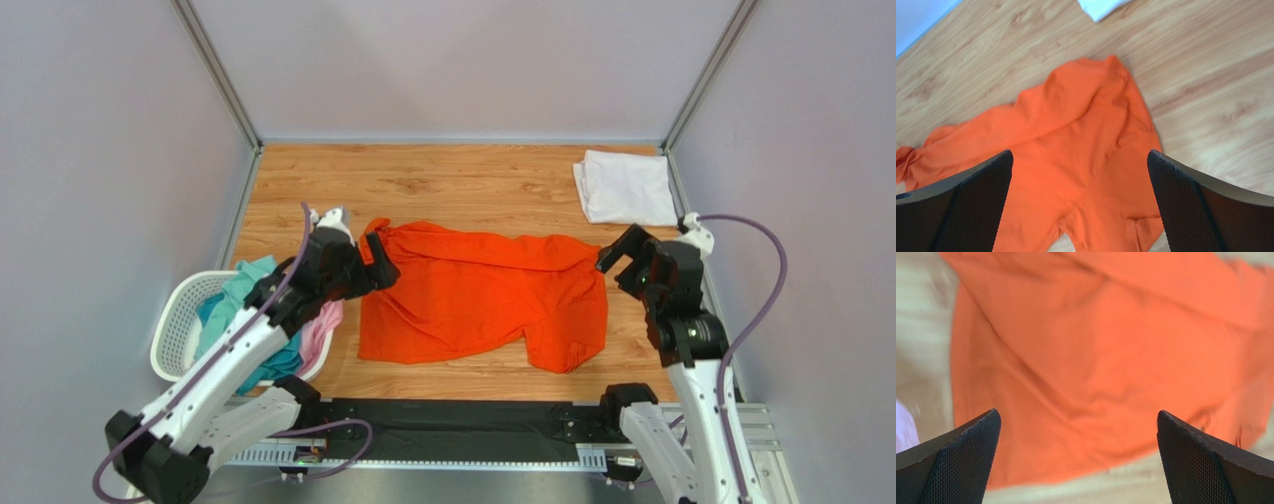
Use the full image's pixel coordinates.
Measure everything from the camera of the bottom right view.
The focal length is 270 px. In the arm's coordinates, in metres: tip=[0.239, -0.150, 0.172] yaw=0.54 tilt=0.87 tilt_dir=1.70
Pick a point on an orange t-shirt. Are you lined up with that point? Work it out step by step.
Orange t-shirt: pixel (1109, 347)
Going straight down, the gripper lands at: (1014, 383)
Gap right in the image ≈ 0.122 m
Gap up in the image ≈ 0.042 m
Image right, in the arm's axes = (cos(yaw), sin(yaw)) = (cos(0.54), sin(0.54)) = (0.858, 0.514)
Image up, in the arm's axes = (-sin(yaw), cos(yaw)) = (-0.514, 0.858)
Move = gap right × image right + gap up × image up = 0.122 × (0.858, 0.514) + 0.042 × (-0.514, 0.858) = (0.083, 0.099) m
Target = tip + move = (0.239, -0.150) + (0.083, 0.099) = (0.322, -0.051) m
Distance to move = √(0.083² + 0.099²) = 0.129 m
Lined up (within 0.02 m)? 0.129 ≥ 0.02, so no
